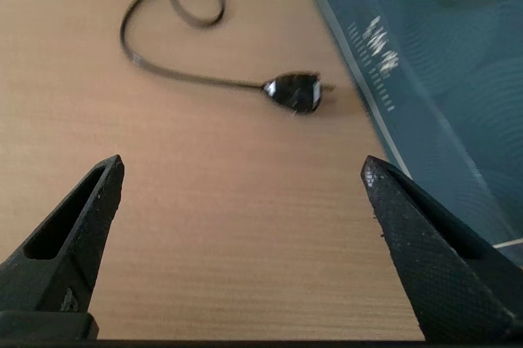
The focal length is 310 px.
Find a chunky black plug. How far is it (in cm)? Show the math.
Position in the image: (296, 88)
Opposite edges: (281, 75), (318, 105)
Span in the image = sqrt((318 - 281)^2 + (105 - 75)^2) = 48 px
Real span ≈ 4.0 cm
Distance from the camera = focal length * real span / span in the image = 310 * 4.0 / 48 = 25.8 cm
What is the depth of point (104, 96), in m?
0.26
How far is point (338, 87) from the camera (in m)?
0.29
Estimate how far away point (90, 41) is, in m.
0.28
